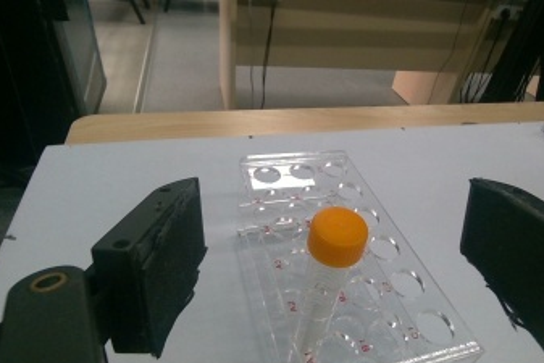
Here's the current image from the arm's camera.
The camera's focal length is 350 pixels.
Planning a pinch grasp: is the orange cap narrower than the 4 centimetres finger gap? Answer yes or no. yes
Estimate the camera's range to the orange cap. I need it in cm. Digits only. 12
